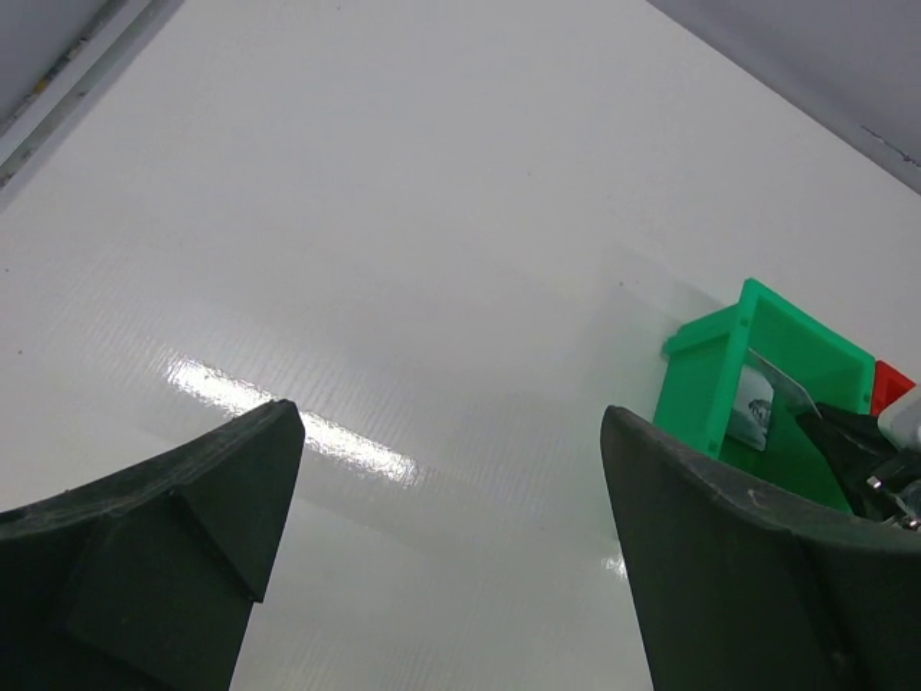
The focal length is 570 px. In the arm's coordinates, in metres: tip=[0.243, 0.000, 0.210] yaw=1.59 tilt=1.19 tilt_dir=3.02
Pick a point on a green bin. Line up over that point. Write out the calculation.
Green bin: pixel (708, 349)
Spot straight below the gripper: (347, 466)
Gap right in the image ~ 0.232 m
Gap up in the image ~ 0.085 m
Image right, in the arm's axes = (cos(yaw), sin(yaw)) = (cos(1.59), sin(1.59)) = (-0.019, 1.000)
Image up, in the arm's axes = (-sin(yaw), cos(yaw)) = (-1.000, -0.019)
Move = gap right * image right + gap up * image up = 0.232 * (-0.019, 1.000) + 0.085 * (-1.000, -0.019) = (-0.089, 0.230) m
New position = tip + move = (0.243, 0.000) + (-0.089, 0.230) = (0.154, 0.230) m
Length of the move = sqrt((-0.089)**2 + 0.230**2) = 0.247 m
Lined up already (within 0.02 m)? 0.247 >= 0.02, so no
